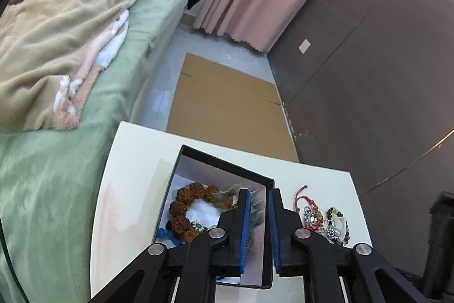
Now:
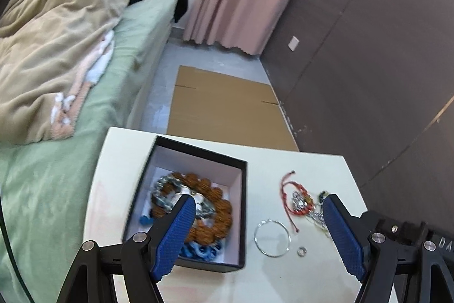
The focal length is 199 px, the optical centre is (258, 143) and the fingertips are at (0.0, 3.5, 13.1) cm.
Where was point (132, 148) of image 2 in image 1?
[146, 150]
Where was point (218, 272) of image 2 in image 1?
[235, 286]
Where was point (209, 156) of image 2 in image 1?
[234, 170]
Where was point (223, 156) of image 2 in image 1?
[249, 172]
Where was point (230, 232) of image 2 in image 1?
[251, 250]
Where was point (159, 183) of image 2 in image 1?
[179, 194]
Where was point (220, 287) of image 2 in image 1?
[236, 302]
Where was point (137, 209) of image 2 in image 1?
[158, 220]
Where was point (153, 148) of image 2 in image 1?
[178, 157]
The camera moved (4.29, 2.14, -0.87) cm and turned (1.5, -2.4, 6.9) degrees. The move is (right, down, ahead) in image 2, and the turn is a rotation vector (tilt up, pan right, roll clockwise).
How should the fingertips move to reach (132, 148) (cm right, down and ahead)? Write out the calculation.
Match in image 1: (146, 150)
Lens distortion: too large to triangulate
Depth ≈ 22.1 cm
Right of the camera ≈ -16.3 cm
Down from the camera ≈ 0.7 cm
Offset = (right, down, depth) − fingertips = (-16.3, 0.7, 22.1) − (0.0, 3.5, 13.1) = (-16.3, -2.8, 9.0) cm
Would closing now pinch that exact spot? no
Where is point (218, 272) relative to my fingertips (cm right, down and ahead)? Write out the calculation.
Match in image 1: (235, 286)
Lens distortion: too large to triangulate
Depth ≈ 17.5 cm
Right of the camera ≈ -4.2 cm
Down from the camera ≈ 13.6 cm
Offset = (right, down, depth) − fingertips = (-4.2, 13.6, 17.5) − (0.0, 3.5, 13.1) = (-4.2, 10.1, 4.4) cm
Would closing now pinch that exact spot? no
